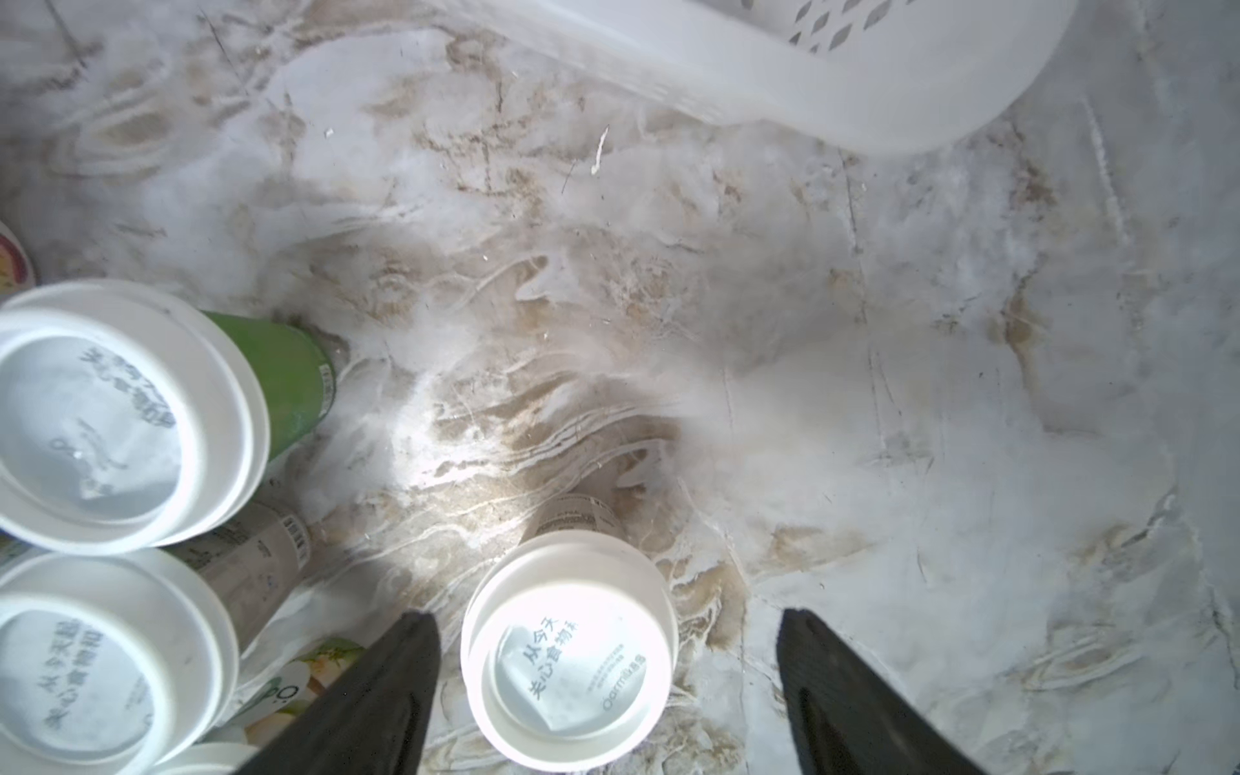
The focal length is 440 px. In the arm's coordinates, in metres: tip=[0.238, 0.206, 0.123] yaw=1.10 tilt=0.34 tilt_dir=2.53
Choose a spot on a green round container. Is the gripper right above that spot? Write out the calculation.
Green round container: at (290, 364)
Spot straight below the gripper: (605, 533)
Offset right in the picture ≈ -0.116 m
Offset up in the picture ≈ 0.049 m
Picture right, in the arm's axes = (cos(yaw), sin(yaw)) = (cos(1.10), sin(1.10)) = (0.454, 0.891)
Picture up, in the arm's axes = (-sin(yaw), cos(yaw)) = (-0.891, 0.454)
Move = offset right · picture right + offset up · picture up = -0.116 · (0.454, 0.891) + 0.049 · (-0.891, 0.454) = (-0.096, -0.081) m
New position = tip + move = (0.238, 0.206) + (-0.096, -0.081) = (0.142, 0.125) m
Length of the move = √((-0.096)² + (-0.081)²) = 0.126 m
Lined up (within 0.02 m)? 0.126 ≥ 0.02, so no
